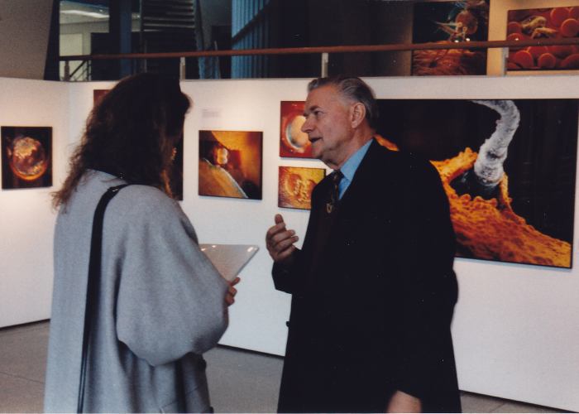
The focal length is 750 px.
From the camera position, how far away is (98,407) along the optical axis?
2199mm

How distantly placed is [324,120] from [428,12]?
7.45 meters

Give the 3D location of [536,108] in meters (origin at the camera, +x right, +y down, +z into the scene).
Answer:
(1.85, -0.74, 5.64)

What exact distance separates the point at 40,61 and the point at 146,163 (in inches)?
267

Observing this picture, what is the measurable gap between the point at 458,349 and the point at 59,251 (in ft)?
14.8

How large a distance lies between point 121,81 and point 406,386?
1284mm

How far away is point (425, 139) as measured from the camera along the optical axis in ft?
20.0

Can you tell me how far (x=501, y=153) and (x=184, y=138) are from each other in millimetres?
3279

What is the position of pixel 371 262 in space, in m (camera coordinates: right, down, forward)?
(0.27, 0.18, 2.43)

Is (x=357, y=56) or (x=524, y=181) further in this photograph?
(x=357, y=56)

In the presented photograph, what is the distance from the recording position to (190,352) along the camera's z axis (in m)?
2.25

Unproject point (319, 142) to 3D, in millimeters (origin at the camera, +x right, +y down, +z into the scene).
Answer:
(111, -235, 2754)

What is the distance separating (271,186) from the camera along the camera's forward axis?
277 inches

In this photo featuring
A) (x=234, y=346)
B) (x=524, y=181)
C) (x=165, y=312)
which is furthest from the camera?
(x=234, y=346)

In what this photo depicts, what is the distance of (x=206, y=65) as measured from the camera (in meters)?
9.30

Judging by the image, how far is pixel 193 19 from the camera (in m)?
10.4

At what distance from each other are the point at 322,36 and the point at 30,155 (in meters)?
4.28

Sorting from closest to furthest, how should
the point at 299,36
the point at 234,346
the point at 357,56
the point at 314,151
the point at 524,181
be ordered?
the point at 314,151 → the point at 524,181 → the point at 234,346 → the point at 357,56 → the point at 299,36

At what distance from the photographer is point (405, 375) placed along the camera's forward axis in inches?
90.3

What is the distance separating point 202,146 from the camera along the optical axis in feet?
24.4

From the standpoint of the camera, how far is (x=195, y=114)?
7.46 m

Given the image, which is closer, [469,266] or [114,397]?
[114,397]

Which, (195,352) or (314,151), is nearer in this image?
(195,352)
